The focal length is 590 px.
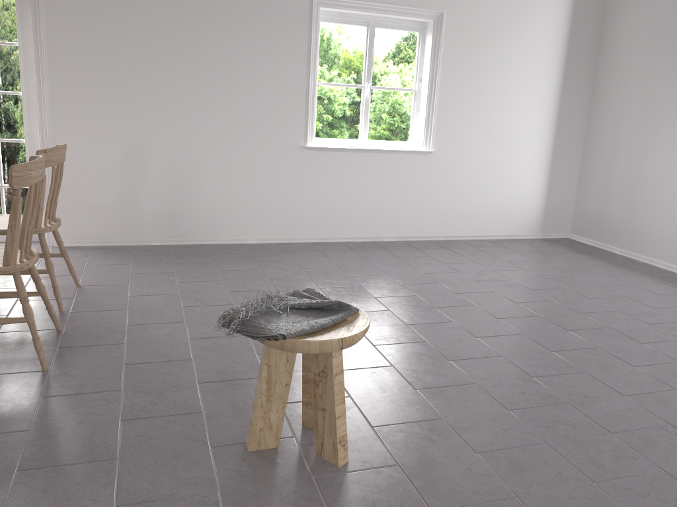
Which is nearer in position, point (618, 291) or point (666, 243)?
point (618, 291)

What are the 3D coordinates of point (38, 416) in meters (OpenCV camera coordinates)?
(-1.12, 0.61, 2.19)

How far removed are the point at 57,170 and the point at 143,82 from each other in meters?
1.57

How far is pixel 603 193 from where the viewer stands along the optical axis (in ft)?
18.9

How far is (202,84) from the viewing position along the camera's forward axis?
4.71 metres

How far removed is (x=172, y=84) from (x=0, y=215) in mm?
1754

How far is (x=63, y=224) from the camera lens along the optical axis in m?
4.64

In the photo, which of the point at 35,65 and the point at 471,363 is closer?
the point at 471,363

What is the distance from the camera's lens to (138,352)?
2.79 m

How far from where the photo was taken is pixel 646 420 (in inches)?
95.2

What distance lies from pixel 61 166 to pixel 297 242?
7.59ft

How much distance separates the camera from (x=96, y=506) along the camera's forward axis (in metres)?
1.73

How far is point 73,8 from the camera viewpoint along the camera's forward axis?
14.1 ft

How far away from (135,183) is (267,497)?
3.50 metres

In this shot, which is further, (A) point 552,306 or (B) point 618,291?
(B) point 618,291

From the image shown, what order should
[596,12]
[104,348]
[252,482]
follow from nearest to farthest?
[252,482], [104,348], [596,12]

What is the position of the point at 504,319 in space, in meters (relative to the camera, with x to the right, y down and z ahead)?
(1.00, 0.40, 3.54)

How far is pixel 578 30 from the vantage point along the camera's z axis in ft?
18.5

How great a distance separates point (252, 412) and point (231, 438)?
0.16m

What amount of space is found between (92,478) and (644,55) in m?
5.47

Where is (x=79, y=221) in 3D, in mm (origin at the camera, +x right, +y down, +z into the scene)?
(-2062, -255, 4672)

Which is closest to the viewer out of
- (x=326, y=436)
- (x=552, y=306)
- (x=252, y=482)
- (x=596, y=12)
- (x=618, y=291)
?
(x=252, y=482)

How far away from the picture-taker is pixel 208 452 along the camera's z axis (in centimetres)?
203
